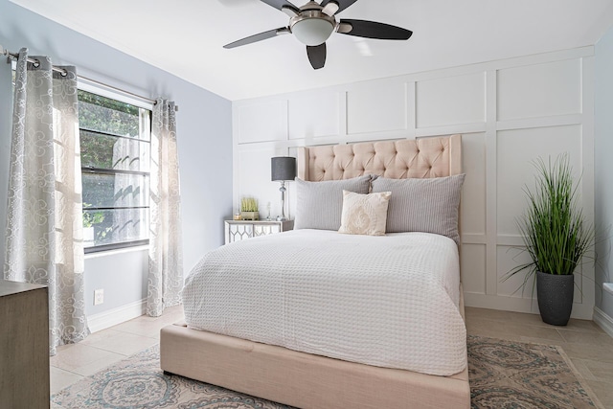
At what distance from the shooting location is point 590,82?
2.96 m

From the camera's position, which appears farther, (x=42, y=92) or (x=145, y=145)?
(x=145, y=145)

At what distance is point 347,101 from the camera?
389cm

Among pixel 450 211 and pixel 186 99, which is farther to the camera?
pixel 186 99

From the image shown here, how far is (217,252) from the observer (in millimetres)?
2014

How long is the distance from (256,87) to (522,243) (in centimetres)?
331

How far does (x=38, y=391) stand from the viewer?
1.09 meters

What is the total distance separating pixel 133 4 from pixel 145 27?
1.05ft

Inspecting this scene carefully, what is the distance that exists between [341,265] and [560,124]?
2742mm

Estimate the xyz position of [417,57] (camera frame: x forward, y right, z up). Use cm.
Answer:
(322, 106, 140)

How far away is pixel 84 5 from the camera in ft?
7.74

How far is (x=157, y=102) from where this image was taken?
3.33m

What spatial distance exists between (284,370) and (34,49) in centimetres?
280

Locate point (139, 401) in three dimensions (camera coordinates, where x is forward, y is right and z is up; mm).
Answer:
(1761, -873, -1030)

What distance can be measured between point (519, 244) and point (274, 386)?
8.91 feet

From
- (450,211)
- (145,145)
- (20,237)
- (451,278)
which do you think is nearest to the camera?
(451,278)

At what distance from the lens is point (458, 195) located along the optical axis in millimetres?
2926

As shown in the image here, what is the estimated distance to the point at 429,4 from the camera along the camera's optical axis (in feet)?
7.64

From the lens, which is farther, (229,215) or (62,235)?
(229,215)

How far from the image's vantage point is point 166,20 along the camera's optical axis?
2.54m

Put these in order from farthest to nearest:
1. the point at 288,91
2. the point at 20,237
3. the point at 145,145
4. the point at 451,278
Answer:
the point at 288,91, the point at 145,145, the point at 20,237, the point at 451,278

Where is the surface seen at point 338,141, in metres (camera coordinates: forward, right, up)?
(3.93, 0.37, 0.74)

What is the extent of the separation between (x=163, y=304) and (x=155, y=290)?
233 millimetres
